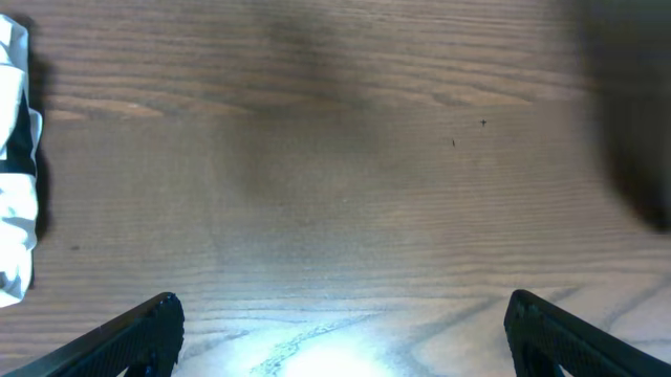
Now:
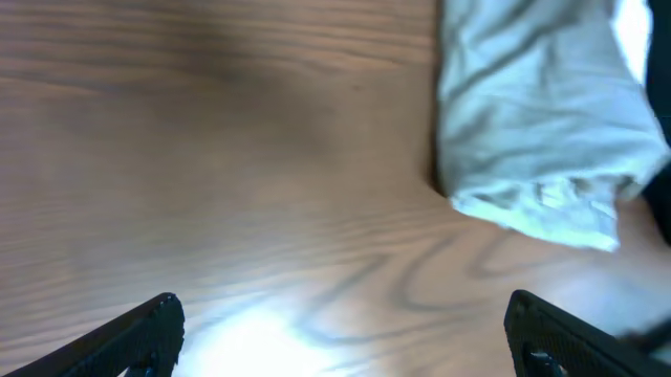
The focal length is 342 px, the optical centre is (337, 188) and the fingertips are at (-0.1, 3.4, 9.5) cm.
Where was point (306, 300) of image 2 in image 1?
[410, 329]
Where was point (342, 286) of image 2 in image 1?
[448, 321]
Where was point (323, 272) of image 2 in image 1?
[432, 303]
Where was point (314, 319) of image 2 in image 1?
[415, 350]
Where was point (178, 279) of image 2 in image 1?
[294, 286]
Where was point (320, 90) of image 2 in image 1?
[445, 122]
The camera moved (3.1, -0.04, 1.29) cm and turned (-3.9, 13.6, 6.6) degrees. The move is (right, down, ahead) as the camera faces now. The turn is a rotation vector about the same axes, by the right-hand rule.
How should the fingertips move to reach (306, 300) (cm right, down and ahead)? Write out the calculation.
Match in image 1: (410, 329)
Lens distortion: small
Corrected for the turn = (410, 329) rotated by (3.9, -13.6, -6.6) degrees = (341, 295)
Shift in x = 341 - 306 = 35 px
Pixels from centre = 341 - 337 = 4 px
Depth = (focal length × move right - pixels from centre × move ahead) / shift = (342 × 3.1 - 4 × 1.29) / 35 = (1060.2 - 5.16) / 35 = 1055.04 / 35 = 30.1 cm
Right of the camera = (x - centre x) × depth / focal length = (306 - 337) × 30.1 / 342 = -2.7 cm
Down from the camera = (y - centre y) × depth / focal length = (300 - 188) × 30.1 / 342 = 9.9 cm
From the fingertips = (right, down, depth) - fingertips = (-2.7, 9.9, 30.1) - (-0.1, 3.4, 9.5) = (-2.6, 6.5, 20.6) cm
Would the fingertips close on that exact spot? no
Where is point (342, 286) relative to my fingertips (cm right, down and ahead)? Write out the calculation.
Match in image 1: (448, 321)
Lens distortion: small
Corrected for the turn = (448, 321) rotated by (3.9, -13.6, -6.6) degrees = (374, 281)
Shift in x = 374 - 342 = 32 px
Pixels from centre = 374 - 337 = 37 px
Depth = (focal length × move right - pixels from centre × move ahead) / shift = (342 × 3.1 - 37 × 1.29) / 32 = (1060.2 - 47.73) / 32 = 1012.47 / 32 = 31.6 cm
Right of the camera = (x - centre x) × depth / focal length = (342 - 337) × 31.6 / 342 = 0.5 cm
Down from the camera = (y - centre y) × depth / focal length = (286 - 188) × 31.6 / 342 = 9.1 cm
From the fingertips = (right, down, depth) - fingertips = (0.5, 9.1, 31.6) - (-0.1, 3.4, 9.5) = (0.6, 5.7, 22.1) cm
Would the fingertips close on that exact spot? no
